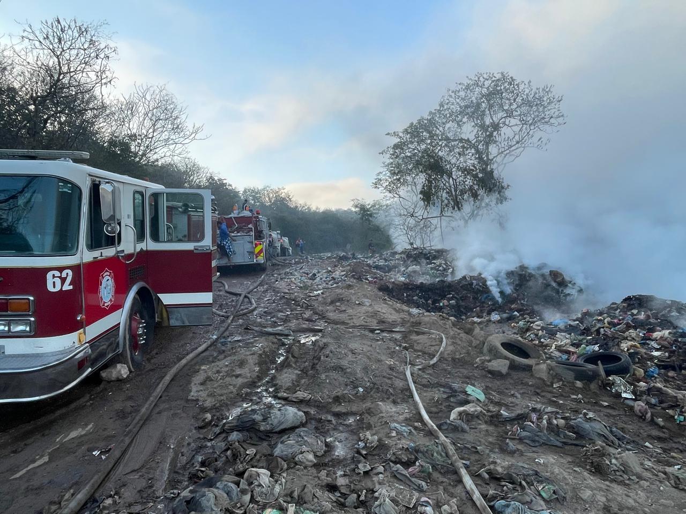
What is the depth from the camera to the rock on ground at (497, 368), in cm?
593.8
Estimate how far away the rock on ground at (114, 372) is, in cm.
500.8
